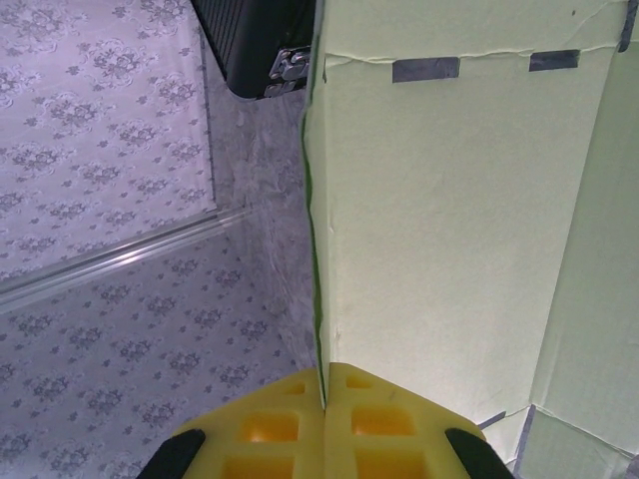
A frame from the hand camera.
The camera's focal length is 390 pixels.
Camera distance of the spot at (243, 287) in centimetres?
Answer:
Approx. 75.5 centimetres
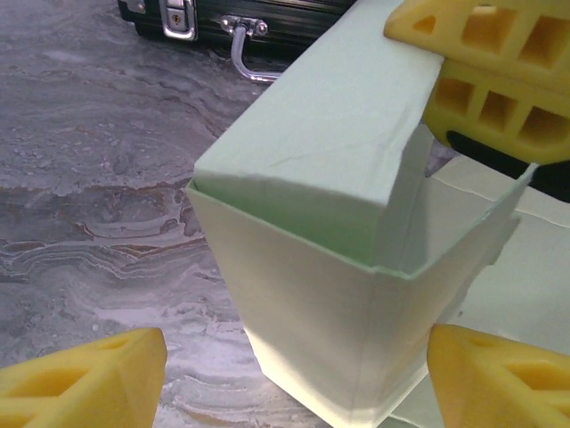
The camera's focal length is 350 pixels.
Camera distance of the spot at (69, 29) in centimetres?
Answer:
Approx. 28.8 centimetres
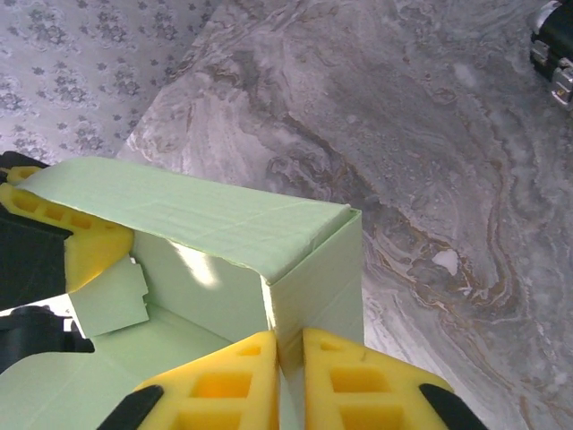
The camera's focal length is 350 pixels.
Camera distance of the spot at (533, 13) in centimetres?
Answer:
Approx. 31.5 centimetres
